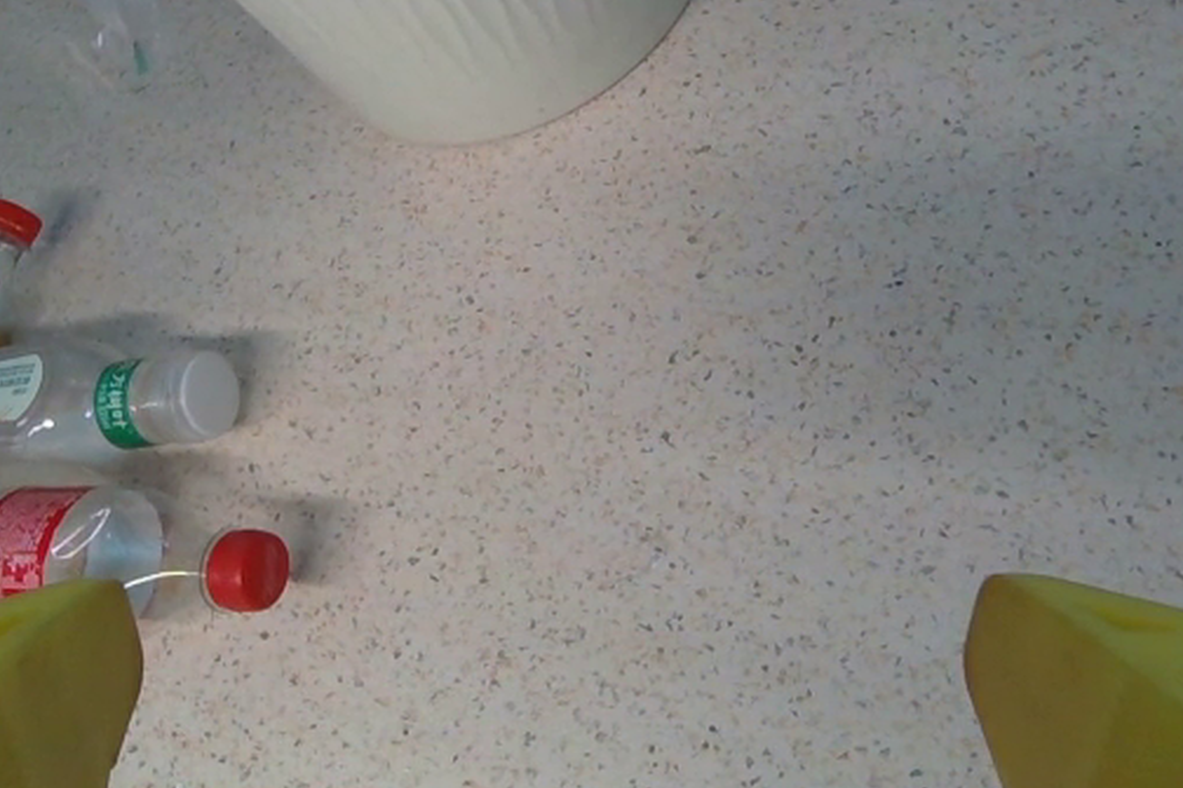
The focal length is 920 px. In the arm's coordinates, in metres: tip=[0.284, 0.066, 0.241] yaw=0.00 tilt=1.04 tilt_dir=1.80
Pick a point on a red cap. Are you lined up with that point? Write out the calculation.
Red cap: at (247, 556)
Spot straight below the gripper: (822, 759)
Gap right in the image ≈ -0.193 m
Gap up in the image ≈ 0.070 m
Image right, in the arm's axes = (cos(yaw), sin(yaw)) = (cos(0.00), sin(0.00)) = (1.000, 0.000)
Image up, in the arm's axes = (-sin(yaw), cos(yaw)) = (0.000, 1.000)
Move = gap right × image right + gap up × image up = -0.193 × (1.000, 0.000) + 0.070 × (0.000, 1.000) = (-0.193, 0.070) m
New position = tip + move = (0.284, 0.066) + (-0.193, 0.070) = (0.091, 0.136) m
Length of the move = √((-0.193)² + 0.070²) = 0.205 m
Lined up (within 0.02 m)? 0.205 ≥ 0.02, so no
